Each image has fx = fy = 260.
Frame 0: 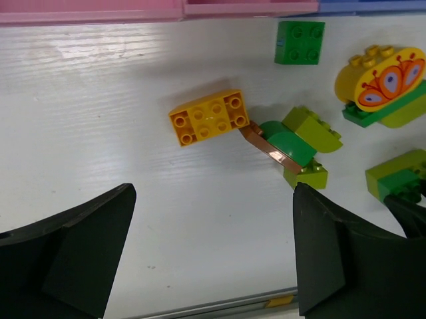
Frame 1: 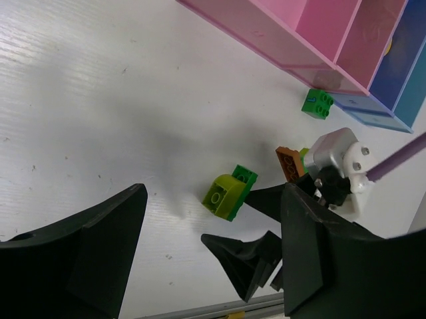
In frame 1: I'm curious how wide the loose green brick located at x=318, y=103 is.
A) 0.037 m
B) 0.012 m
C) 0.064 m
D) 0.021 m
A) 0.037 m
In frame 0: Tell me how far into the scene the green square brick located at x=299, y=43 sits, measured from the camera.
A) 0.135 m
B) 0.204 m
B) 0.204 m
